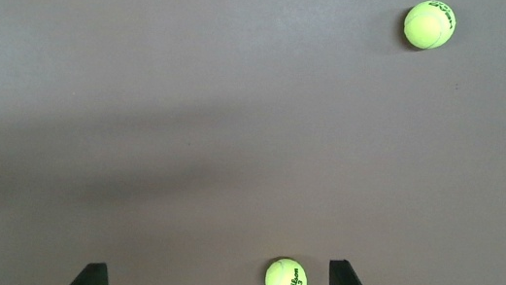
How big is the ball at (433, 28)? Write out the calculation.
Actual size ≈ 6.6 cm
Edge pixels: (413, 8), (446, 41)
Size in the image = sqrt((446 - 413)^2 + (41 - 8)^2) = 47 px
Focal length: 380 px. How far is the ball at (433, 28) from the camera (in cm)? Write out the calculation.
Distance = focal length * actual size / size in the image = 380 * 6.6 / 47 = 53.4 cm
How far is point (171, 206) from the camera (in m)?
0.628
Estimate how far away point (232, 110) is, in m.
0.596
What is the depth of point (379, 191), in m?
0.618
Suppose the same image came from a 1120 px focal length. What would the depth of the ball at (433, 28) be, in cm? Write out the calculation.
Distance = focal length * actual size / size in the image = 1120 * 6.6 / 47 = 157.3 cm
